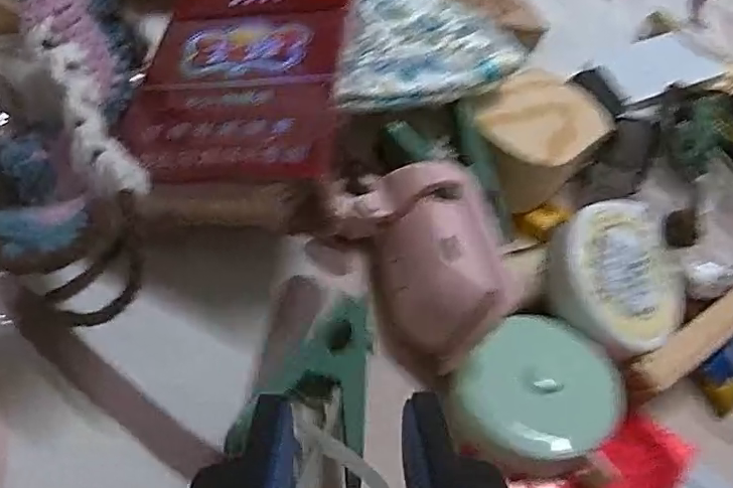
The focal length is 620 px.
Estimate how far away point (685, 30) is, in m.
0.305
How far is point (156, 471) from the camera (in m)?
0.127
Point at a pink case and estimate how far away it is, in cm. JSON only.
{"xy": [446, 286], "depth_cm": 15.4}
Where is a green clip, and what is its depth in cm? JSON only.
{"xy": [328, 363], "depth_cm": 13.9}
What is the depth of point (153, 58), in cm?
15.9
